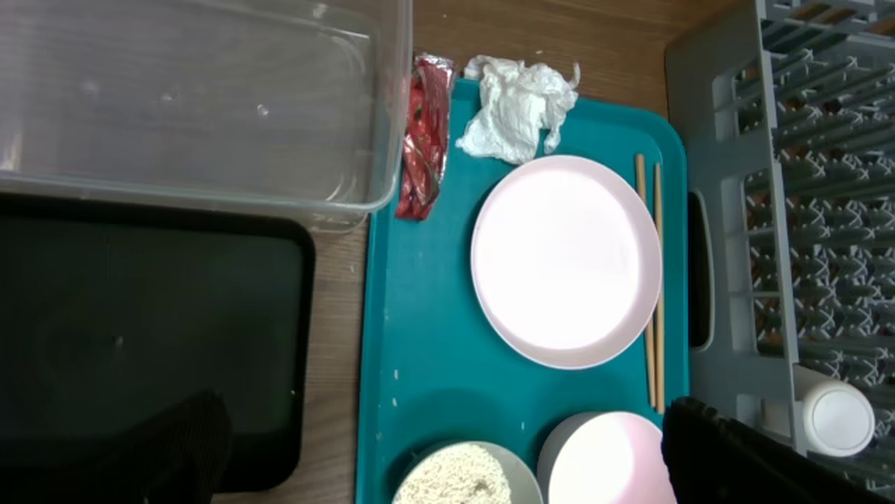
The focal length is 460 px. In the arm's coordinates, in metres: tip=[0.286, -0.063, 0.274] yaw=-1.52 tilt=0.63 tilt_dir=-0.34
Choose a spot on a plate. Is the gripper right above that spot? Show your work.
Plate: at (567, 251)
Going straight down, the gripper lands at: (352, 334)
Gap right in the image: about 0.191 m
Gap up in the image: about 0.074 m
Image right, in the arm's axes = (cos(yaw), sin(yaw)) = (cos(-1.52), sin(-1.52)) = (0.051, -0.999)
Image up, in the arm's axes = (-sin(yaw), cos(yaw)) = (0.999, 0.051)
Move = gap right * image right + gap up * image up = 0.191 * (0.051, -0.999) + 0.074 * (0.999, 0.051) = (0.084, -0.187) m
New position = tip + move = (0.286, -0.063) + (0.084, -0.187) = (0.370, -0.250) m
Length of the move = sqrt(0.084^2 + (-0.187)^2) = 0.205 m
Lined up (within 0.02 m)? 0.205 >= 0.02, so no
